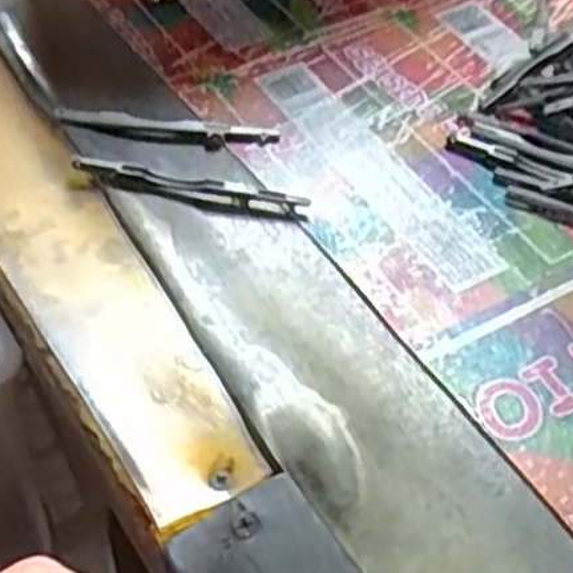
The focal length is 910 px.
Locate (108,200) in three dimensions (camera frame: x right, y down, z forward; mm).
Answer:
(-76, -37, 380)

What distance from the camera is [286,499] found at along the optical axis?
0.297 metres

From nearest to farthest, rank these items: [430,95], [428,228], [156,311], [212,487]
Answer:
1. [212,487]
2. [156,311]
3. [428,228]
4. [430,95]

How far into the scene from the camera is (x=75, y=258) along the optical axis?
0.359 m

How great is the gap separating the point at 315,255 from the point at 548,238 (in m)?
0.100

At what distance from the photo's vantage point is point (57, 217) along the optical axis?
0.371 meters

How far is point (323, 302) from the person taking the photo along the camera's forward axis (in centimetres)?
36.1

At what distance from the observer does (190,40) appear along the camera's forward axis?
17.98 inches

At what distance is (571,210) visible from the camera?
1.313 ft

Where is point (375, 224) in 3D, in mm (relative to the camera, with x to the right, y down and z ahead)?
(37, -27, 390)

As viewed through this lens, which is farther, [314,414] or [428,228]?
[428,228]

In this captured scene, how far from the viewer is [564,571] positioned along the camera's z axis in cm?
30.1

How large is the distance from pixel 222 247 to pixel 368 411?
0.301 ft

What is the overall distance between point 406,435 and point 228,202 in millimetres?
126

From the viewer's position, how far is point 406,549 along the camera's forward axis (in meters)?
0.301

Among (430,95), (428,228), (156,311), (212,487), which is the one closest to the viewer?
(212,487)

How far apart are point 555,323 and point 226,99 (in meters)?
0.183

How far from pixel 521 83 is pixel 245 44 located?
13.8 cm

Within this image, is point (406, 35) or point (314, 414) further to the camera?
point (406, 35)

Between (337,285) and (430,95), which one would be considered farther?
(430,95)

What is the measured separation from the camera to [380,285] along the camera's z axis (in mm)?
369

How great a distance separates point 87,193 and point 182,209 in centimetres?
4.2

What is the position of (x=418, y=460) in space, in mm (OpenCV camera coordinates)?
(44, 59, 322)
